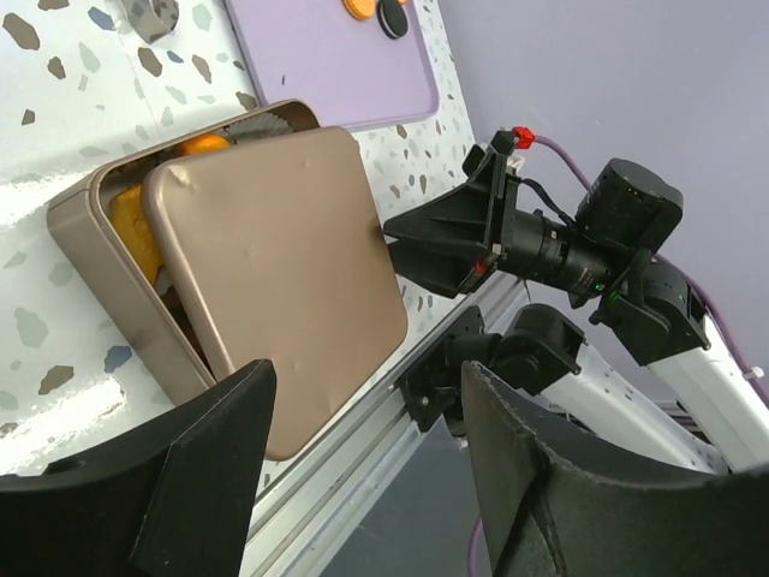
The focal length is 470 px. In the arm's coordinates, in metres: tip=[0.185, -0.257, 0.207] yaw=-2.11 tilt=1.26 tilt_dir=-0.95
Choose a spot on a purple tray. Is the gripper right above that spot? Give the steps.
Purple tray: pixel (362, 78)
Spot straight below the gripper: (105, 381)
Gap right in the picture ≈ 0.211 m
Gap up in the picture ≈ 0.321 m
Picture right, in the arm's axes = (cos(yaw), sin(yaw)) = (cos(-2.11), sin(-2.11)) = (-0.513, -0.858)
Picture up, in the arm's axes = (-sin(yaw), cos(yaw)) = (0.858, -0.513)
Move = gap right × picture right + gap up × picture up = 0.211 × (-0.513, -0.858) + 0.321 × (0.858, -0.513) = (0.167, -0.346) m
New position = tip + move = (0.185, -0.257) + (0.167, -0.346) = (0.352, -0.603) m
Distance to move = √(0.167² + (-0.346)²) = 0.384 m
Lined up (within 0.02 m)? 0.384 ≥ 0.02, so no
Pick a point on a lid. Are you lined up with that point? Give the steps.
Lid: pixel (266, 225)
Spot straight below the gripper: (105, 381)
Gap right in the picture ≈ 0.053 m
Gap up in the picture ≈ 0.093 m
Picture right, in the arm's axes = (cos(yaw), sin(yaw)) = (cos(-2.11), sin(-2.11)) = (-0.513, -0.858)
Picture up, in the arm's axes = (-sin(yaw), cos(yaw)) = (0.858, -0.513)
Move = gap right × picture right + gap up × picture up = 0.053 × (-0.513, -0.858) + 0.093 × (0.858, -0.513) = (0.053, -0.093) m
New position = tip + move = (0.185, -0.257) + (0.053, -0.093) = (0.238, -0.350) m
Distance to move = √(0.053² + (-0.093)²) = 0.107 m
Lined up (within 0.02 m)? 0.107 ≥ 0.02, so no
